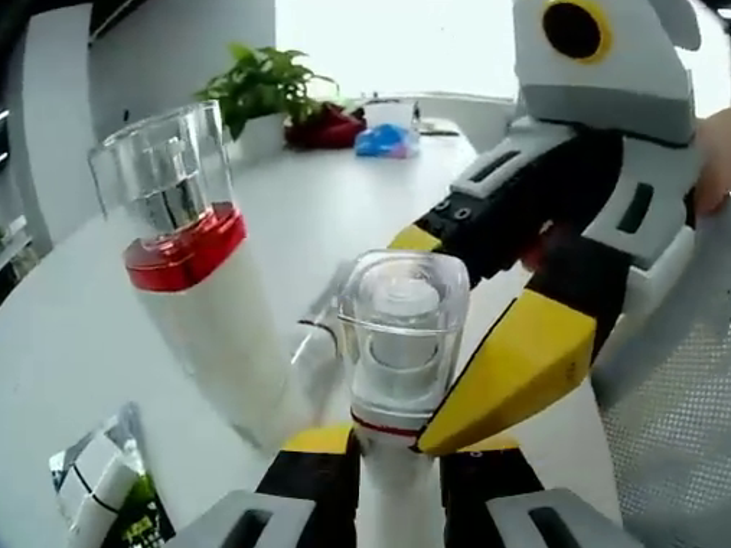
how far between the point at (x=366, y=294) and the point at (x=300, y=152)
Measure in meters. Approximately 0.857 m.
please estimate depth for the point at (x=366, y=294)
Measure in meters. The camera is 0.072 m from the point at (x=366, y=294).
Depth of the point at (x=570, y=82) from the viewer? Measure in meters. Somewhere near 0.080 m.
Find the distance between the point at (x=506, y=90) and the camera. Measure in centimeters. It's 170.0 cm away.
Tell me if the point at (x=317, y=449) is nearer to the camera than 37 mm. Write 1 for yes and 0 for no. 0
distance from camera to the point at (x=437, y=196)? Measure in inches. 17.6 in or so.
